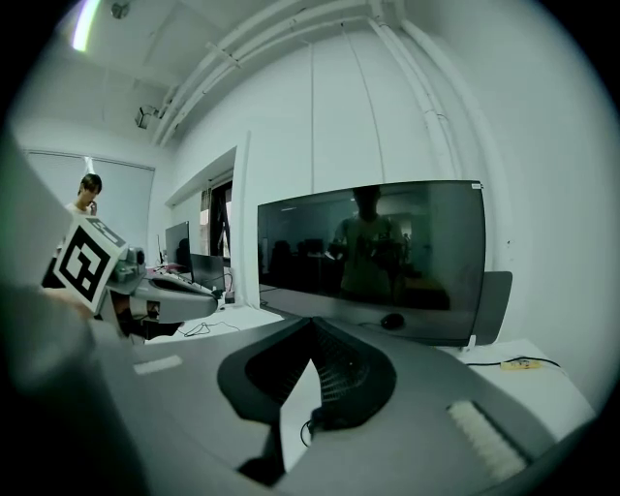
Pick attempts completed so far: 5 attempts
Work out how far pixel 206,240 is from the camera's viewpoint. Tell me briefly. The estimated depth of pixel 206,240 from the camera is 55.2 inches.
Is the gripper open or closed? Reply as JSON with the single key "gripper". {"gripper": "closed"}
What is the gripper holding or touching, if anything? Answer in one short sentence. The gripper doesn't appear to be holding any object.
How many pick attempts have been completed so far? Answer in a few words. 5 attempts
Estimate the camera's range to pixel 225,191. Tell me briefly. Pixel 225,191 sits 54.5 inches from the camera.
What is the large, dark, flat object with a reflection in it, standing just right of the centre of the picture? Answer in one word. Monitor
